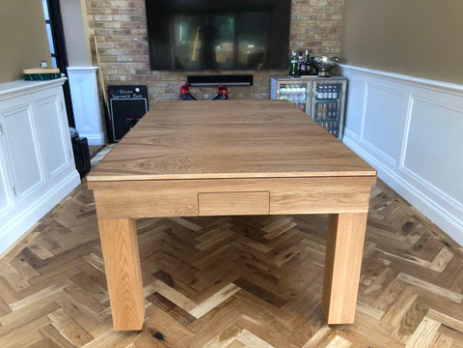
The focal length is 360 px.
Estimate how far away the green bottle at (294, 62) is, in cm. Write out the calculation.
Endpoints: (295, 50), (294, 76)
True span ≈ 32.6 cm
Apparent span = sqrt((295 - 294)^2 + (76 - 50)^2) = 26 px
Depth = focal length * true span / apparent span = 360 * 32.6 / 26 = 451.4 cm
